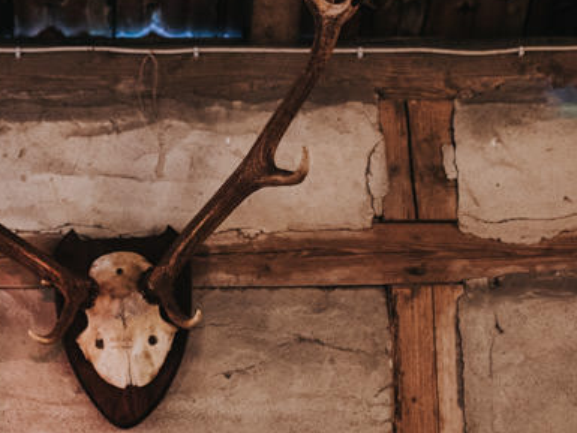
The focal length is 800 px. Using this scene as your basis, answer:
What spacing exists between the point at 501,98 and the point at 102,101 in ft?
4.08

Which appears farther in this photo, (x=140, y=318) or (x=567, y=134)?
(x=567, y=134)

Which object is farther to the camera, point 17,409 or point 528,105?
point 528,105

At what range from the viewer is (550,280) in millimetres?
2684

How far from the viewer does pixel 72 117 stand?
2.38 m

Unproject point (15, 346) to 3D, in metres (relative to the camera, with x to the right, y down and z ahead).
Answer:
(-0.81, 0.39, 2.27)

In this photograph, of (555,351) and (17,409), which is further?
(555,351)

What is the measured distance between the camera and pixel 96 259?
2.26 metres

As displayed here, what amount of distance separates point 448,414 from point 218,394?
27.6 inches

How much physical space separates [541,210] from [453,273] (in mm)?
344

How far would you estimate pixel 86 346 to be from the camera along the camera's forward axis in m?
2.18

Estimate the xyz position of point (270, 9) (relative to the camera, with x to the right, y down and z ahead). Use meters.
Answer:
(-0.06, -0.62, 2.43)

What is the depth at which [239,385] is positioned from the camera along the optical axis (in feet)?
7.97

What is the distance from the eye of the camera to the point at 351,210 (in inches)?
100

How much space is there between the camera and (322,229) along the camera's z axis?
8.26ft

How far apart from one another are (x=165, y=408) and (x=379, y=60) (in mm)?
1255

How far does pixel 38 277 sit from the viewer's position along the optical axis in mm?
2278

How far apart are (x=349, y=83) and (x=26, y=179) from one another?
1047mm

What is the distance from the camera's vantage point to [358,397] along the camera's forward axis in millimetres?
2513

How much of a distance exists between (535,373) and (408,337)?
41 centimetres

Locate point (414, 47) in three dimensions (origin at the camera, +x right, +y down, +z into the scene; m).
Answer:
(0.38, -0.53, 2.64)
